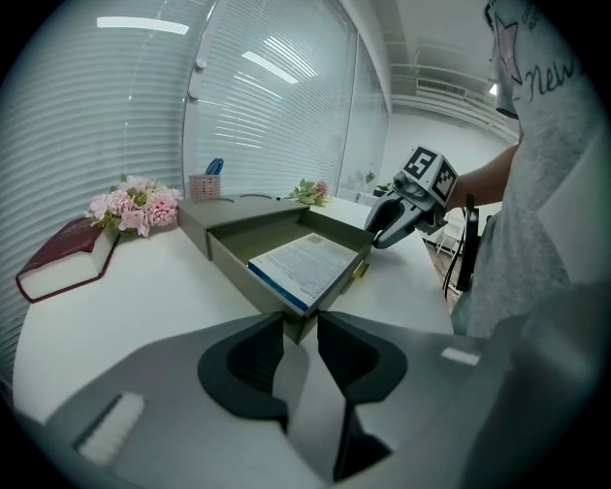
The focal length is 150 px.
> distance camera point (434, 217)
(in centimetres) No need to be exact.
I'd say 21 centimetres.
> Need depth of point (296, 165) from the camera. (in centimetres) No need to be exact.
Close to 72 centimetres.
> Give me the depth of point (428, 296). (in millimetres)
172 millimetres or so.
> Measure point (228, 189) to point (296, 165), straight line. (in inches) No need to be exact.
Estimated: 16 inches.
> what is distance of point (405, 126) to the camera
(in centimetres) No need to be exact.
Estimated at 228 centimetres.
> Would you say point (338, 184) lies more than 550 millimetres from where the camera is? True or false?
True.
